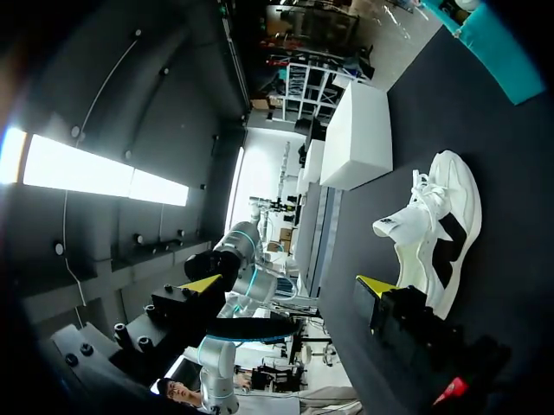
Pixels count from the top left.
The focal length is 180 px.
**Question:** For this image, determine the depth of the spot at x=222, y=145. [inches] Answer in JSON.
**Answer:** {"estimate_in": 185.0}

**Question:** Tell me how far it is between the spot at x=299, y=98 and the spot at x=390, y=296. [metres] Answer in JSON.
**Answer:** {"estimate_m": 4.299}

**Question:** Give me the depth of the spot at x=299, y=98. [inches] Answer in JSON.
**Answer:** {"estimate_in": 137.2}

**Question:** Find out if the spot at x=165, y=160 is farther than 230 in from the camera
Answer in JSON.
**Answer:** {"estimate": false}

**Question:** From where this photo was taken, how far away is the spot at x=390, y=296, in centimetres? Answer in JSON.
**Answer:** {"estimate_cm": 6.7}

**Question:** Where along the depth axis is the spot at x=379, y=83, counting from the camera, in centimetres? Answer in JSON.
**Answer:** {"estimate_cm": 195.3}

